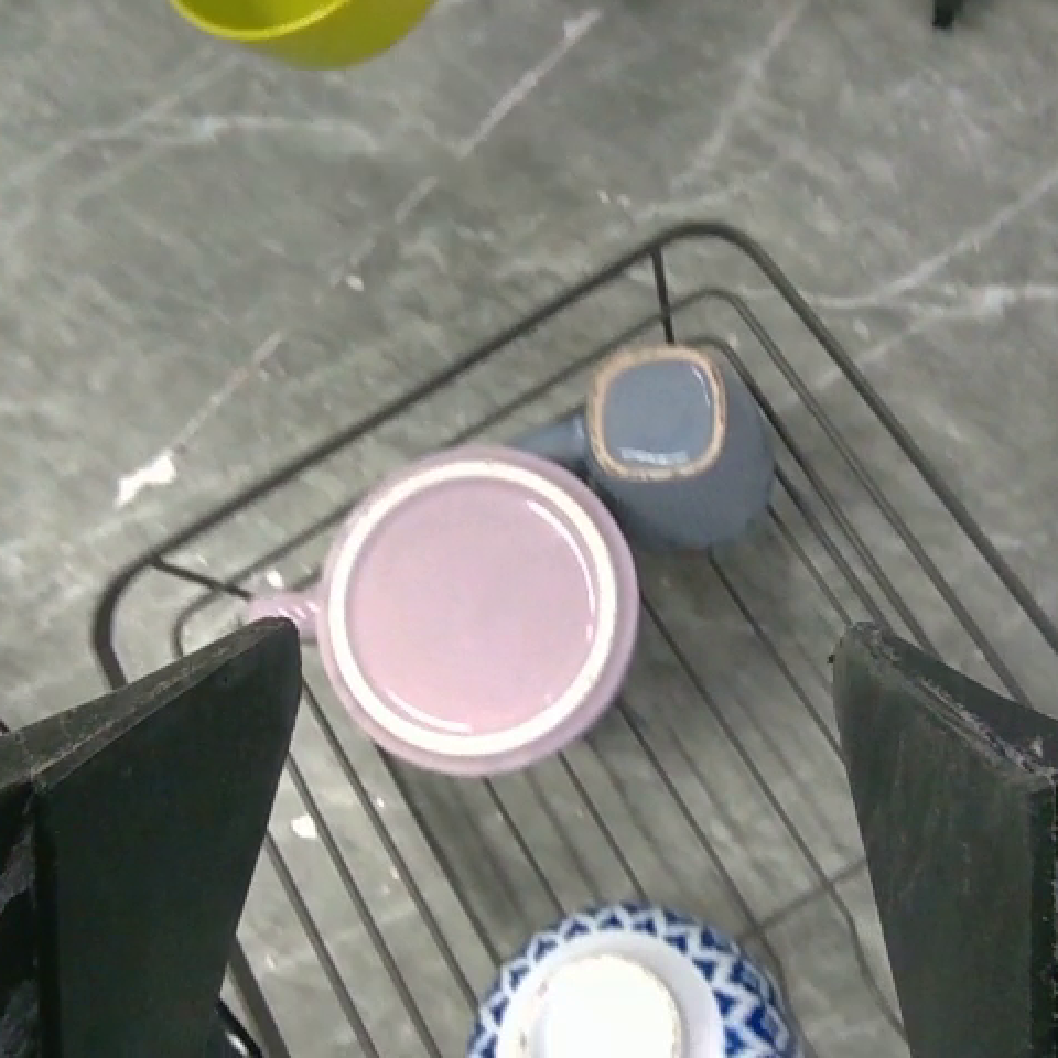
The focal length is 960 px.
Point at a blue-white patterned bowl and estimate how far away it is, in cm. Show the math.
Position in the image: (633, 981)
Edges: (497, 979), (772, 979)
Span in pixels = 772 - 497 = 275 px
Actual span: about 8.9 cm
Depth = focal length * actual span / span in pixels = 960 * 8.9 / 275 = 31.1 cm
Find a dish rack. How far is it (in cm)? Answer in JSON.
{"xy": [691, 814], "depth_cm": 37.9}
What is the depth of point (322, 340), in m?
0.44
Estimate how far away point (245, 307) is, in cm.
45.3
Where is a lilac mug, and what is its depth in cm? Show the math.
Position in the image: (463, 611)
Edges: (360, 725), (592, 493)
Span in pixels = sqrt((592 - 360)^2 + (725 - 493)^2) = 328 px
Actual span: about 10.1 cm
Depth = focal length * actual span / span in pixels = 960 * 10.1 / 328 = 29.6 cm
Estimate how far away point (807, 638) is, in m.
0.39
